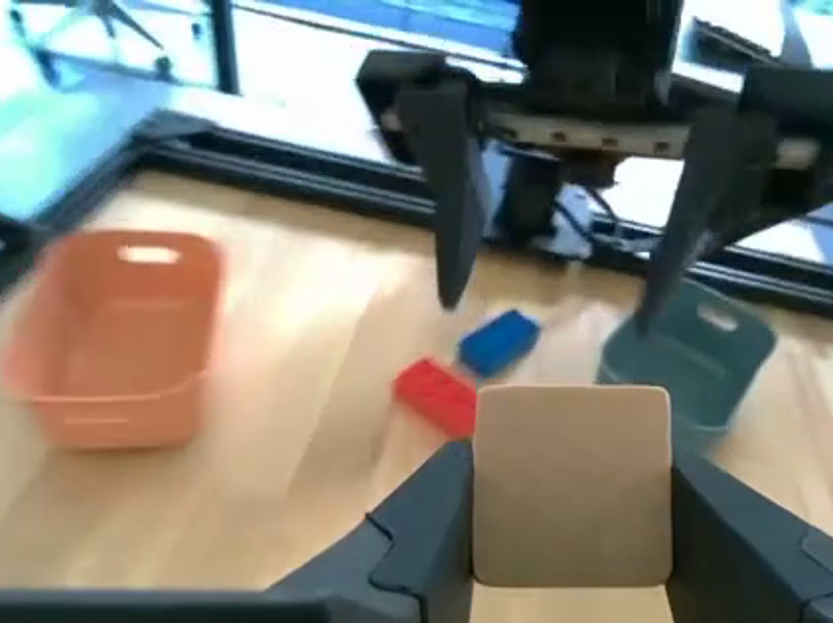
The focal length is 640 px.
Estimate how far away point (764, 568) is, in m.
0.067
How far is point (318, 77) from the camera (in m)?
2.561
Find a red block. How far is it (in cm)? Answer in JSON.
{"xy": [431, 391], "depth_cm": 44.8}
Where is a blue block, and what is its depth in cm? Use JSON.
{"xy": [500, 342], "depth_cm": 50.4}
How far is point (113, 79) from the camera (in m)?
2.477
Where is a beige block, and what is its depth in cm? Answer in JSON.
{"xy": [571, 442], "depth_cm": 9.7}
